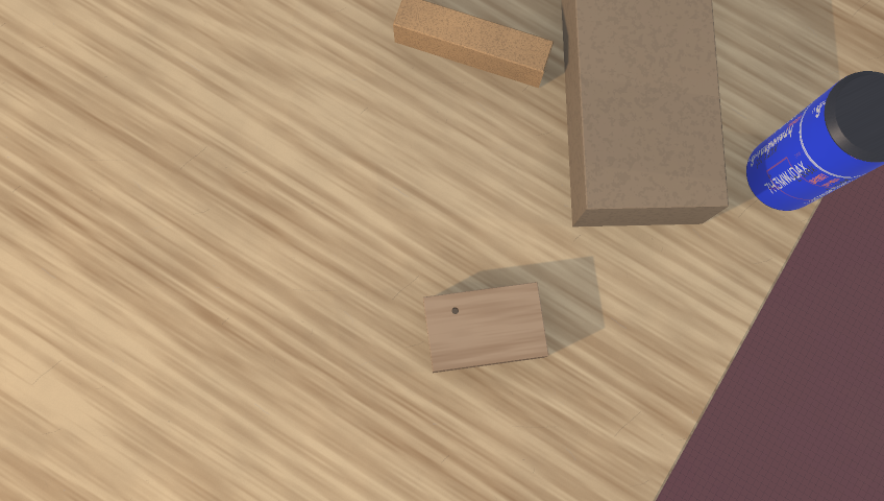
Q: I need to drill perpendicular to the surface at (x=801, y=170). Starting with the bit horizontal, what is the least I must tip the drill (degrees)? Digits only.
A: 0
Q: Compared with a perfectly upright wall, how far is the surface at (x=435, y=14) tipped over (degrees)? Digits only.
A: 90
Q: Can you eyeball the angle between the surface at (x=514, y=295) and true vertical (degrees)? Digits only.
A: 90
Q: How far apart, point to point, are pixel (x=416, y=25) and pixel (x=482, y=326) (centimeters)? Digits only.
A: 21
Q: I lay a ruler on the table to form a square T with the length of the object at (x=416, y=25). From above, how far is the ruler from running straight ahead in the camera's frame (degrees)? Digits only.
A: 18
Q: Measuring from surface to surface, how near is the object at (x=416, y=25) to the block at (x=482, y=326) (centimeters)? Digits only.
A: 14
